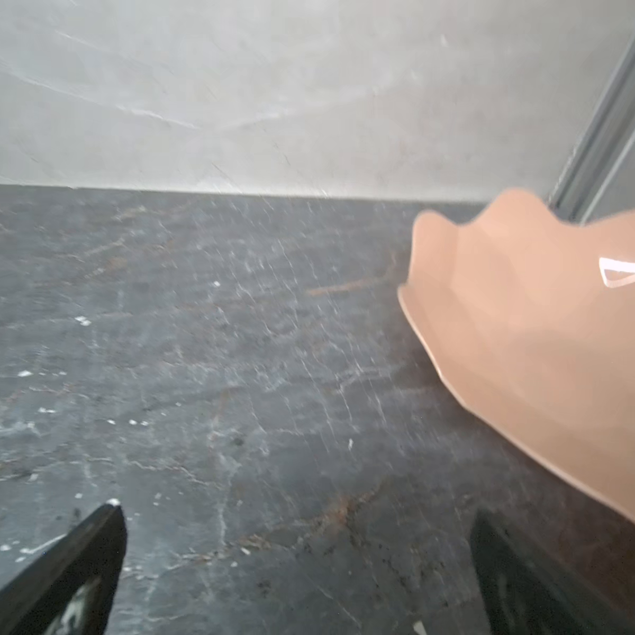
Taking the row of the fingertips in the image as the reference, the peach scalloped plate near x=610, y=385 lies above it.
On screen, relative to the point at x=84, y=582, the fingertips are higher.
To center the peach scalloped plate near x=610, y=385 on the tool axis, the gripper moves 21.4 centimeters to the right and 6.0 centimeters down.
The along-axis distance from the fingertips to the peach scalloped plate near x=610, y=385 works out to 13.2 centimeters.
